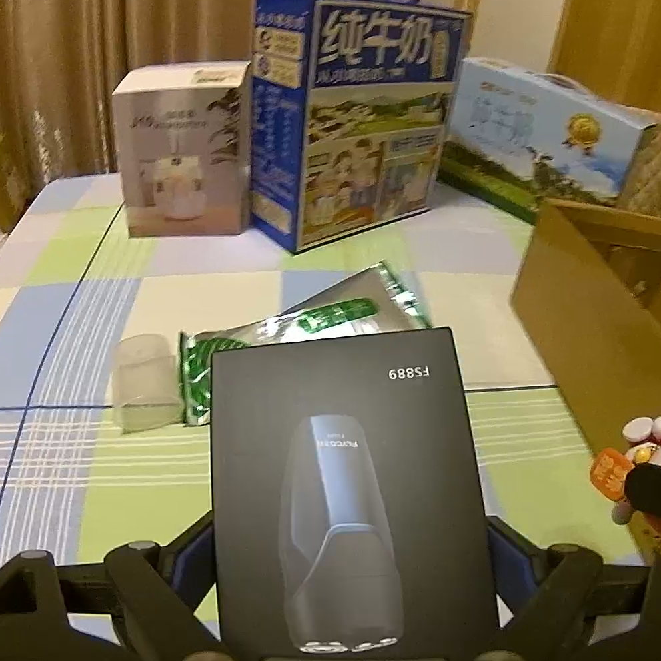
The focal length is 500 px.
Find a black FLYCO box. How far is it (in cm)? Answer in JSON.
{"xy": [351, 528], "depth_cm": 13.0}
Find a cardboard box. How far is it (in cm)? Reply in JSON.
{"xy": [351, 80], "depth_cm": 40.1}
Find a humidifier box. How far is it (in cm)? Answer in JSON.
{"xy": [181, 119], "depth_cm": 41.6}
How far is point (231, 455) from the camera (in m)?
0.139
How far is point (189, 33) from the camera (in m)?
1.084
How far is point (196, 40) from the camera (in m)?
1.104
